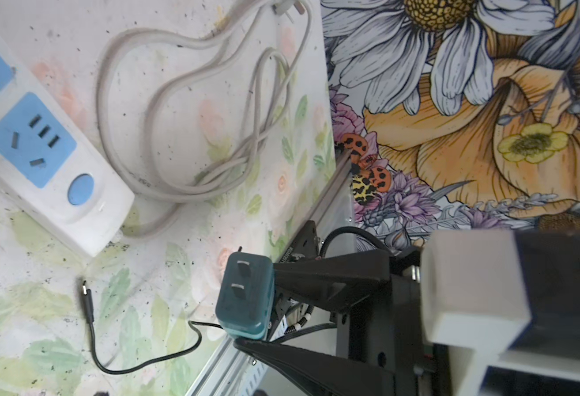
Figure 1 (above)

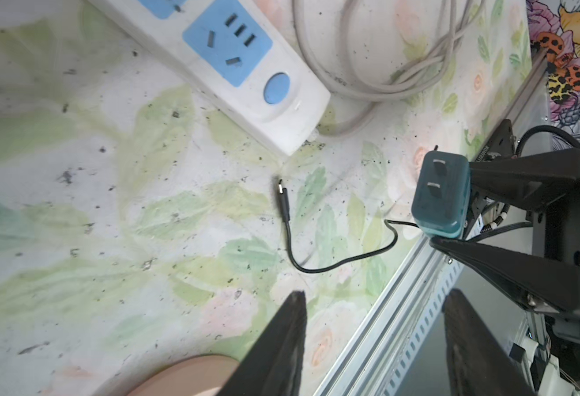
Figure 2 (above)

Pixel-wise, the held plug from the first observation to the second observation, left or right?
right
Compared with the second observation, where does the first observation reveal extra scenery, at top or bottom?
top
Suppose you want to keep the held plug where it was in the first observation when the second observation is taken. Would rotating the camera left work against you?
yes
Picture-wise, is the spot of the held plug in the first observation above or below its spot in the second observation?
below
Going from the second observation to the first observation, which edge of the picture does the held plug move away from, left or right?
right
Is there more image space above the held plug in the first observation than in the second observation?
yes
